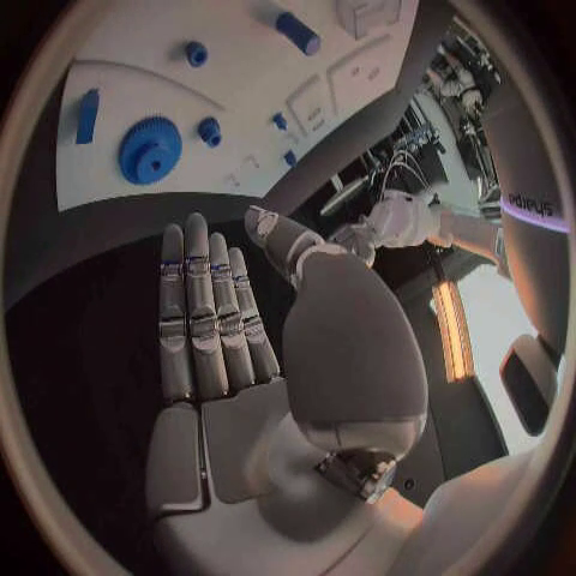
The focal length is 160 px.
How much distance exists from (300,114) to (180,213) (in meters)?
0.227

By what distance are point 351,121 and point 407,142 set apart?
3.806 feet

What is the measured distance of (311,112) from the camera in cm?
18.9

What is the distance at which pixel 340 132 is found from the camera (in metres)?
0.301

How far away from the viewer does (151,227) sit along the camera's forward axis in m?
0.193

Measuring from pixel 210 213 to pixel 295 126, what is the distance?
21.0 cm

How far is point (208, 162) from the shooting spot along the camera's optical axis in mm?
176

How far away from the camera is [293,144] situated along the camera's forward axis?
0.260 m

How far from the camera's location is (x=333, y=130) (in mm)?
277

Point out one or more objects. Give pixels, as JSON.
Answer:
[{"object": "gear", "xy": [150, 147]}]

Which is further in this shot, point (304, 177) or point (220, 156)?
point (304, 177)

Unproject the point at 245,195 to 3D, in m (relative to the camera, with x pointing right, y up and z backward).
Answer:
(-0.082, 0.161, -0.325)

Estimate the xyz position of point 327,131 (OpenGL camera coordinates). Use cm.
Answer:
(9.1, 25.9, -26.8)

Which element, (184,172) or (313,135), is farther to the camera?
(313,135)

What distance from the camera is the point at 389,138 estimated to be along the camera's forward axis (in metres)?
0.523

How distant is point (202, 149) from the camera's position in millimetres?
151

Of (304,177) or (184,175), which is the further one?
(304,177)
